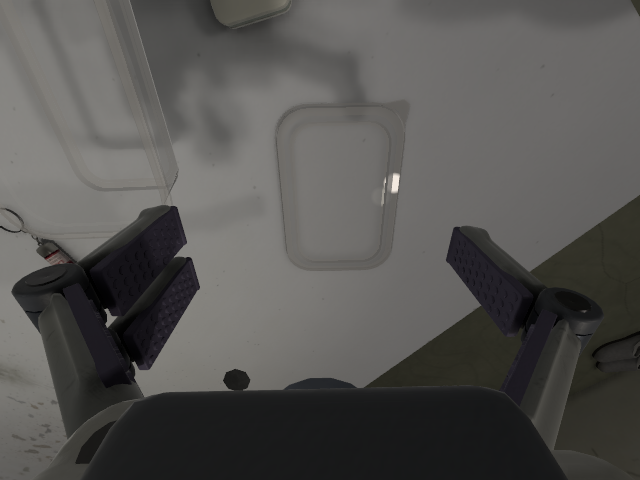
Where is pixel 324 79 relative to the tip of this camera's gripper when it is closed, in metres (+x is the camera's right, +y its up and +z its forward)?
(0.004, 0.122, 0.078)

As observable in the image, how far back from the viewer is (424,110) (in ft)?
0.728

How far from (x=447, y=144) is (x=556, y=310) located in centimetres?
18.7

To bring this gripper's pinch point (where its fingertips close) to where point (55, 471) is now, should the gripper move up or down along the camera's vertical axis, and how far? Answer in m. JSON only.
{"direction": "down", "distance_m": 0.027}

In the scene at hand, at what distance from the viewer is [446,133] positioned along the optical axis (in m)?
0.230

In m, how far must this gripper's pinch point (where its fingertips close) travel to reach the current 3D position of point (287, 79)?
0.147

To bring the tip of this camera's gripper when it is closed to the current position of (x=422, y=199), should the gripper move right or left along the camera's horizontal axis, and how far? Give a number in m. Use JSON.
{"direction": "right", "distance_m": 0.094}

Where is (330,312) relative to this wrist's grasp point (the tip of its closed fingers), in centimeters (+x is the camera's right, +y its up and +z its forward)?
(1.2, -8.1, 19.6)

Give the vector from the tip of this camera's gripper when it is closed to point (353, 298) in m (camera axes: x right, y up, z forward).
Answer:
(0.038, -0.063, 0.185)

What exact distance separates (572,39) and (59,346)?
317 millimetres

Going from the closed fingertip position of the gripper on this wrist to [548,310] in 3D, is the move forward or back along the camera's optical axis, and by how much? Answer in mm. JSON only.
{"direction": "back", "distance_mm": 50}

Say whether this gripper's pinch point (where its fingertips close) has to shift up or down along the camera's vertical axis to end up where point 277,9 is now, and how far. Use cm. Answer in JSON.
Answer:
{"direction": "up", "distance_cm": 14.5}

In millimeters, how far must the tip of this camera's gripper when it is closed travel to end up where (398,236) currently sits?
165

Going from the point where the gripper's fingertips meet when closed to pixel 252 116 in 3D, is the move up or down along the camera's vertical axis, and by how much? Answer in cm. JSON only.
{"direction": "up", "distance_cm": 10.0}

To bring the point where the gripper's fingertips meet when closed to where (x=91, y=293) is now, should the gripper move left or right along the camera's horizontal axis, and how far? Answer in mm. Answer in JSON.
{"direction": "left", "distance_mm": 66}

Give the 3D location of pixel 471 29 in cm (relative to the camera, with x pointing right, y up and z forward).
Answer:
(10.5, 14.5, 19.6)

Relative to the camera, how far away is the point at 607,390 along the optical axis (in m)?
1.570

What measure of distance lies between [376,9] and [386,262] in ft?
0.682

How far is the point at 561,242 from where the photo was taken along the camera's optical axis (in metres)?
0.282

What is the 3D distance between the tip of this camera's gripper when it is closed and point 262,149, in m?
0.138
